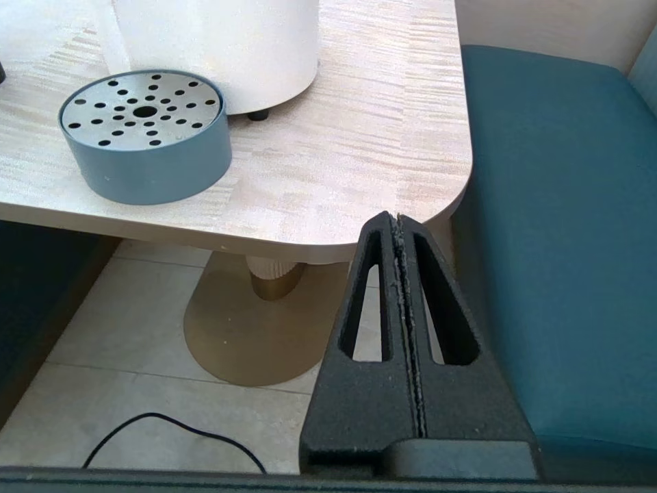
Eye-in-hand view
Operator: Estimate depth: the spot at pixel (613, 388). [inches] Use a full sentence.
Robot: The distance between the lens and the spot at pixel (613, 388) is 22.4 in.
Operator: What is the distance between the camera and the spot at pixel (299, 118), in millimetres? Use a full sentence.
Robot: From the viewpoint of this photo, the spot at pixel (299, 118) is 438 mm away.
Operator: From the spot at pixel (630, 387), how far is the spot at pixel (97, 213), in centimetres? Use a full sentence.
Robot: The spot at pixel (630, 387) and the spot at pixel (97, 213) are 66.9 cm apart.
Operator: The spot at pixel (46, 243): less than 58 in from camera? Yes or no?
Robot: yes
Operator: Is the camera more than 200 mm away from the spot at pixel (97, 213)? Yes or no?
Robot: yes
